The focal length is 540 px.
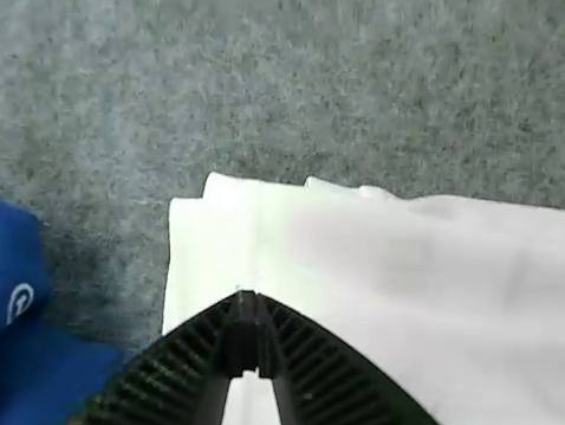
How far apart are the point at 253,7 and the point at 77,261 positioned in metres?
0.106

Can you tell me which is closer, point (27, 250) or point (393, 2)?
point (27, 250)

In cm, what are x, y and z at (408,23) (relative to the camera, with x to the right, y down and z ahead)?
(4.3, -6.5, 18.7)

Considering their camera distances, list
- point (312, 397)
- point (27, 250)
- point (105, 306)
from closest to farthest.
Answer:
1. point (312, 397)
2. point (27, 250)
3. point (105, 306)

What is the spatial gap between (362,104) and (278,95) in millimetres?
29

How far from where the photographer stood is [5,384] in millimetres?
140

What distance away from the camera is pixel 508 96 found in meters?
0.185

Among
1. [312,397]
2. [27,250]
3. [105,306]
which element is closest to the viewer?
[312,397]

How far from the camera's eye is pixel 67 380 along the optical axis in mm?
150

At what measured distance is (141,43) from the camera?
18.7 centimetres

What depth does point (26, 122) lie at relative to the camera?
7.38 inches

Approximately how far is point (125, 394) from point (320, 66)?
0.430 feet

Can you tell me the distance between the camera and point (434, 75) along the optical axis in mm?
186

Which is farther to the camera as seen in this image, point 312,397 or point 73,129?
point 73,129

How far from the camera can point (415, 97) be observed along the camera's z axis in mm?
186

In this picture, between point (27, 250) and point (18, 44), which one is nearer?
point (27, 250)

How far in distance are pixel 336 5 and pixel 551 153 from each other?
89mm

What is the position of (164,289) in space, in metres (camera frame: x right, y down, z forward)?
(-0.040, 0.026, 0.183)

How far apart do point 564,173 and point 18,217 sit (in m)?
0.175

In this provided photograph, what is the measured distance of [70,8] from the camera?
0.188m

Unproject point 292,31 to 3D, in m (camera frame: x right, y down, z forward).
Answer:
(0.003, -0.063, 0.187)

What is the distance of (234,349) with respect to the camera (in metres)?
0.114

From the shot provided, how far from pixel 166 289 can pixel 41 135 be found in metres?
0.069
